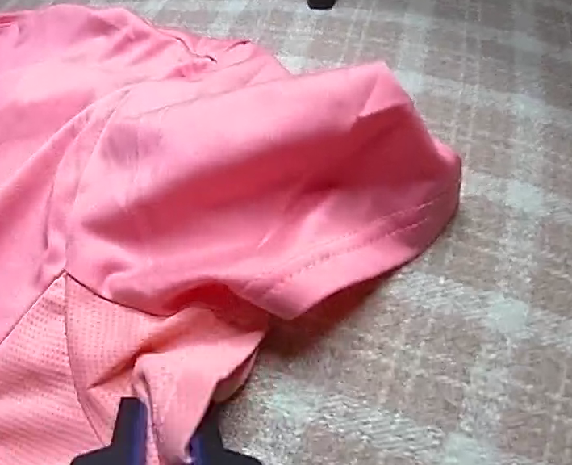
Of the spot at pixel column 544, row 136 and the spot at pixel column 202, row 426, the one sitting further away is the spot at pixel column 544, row 136.
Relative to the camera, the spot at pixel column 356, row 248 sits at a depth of 0.139 m.
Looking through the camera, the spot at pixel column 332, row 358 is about 0.135 m away.
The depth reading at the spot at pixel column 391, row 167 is 0.139 m.
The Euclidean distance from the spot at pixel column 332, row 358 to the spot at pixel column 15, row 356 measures 0.092 m.
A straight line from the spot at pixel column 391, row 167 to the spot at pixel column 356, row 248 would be 0.025 m long.
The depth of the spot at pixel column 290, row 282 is 0.129 m.
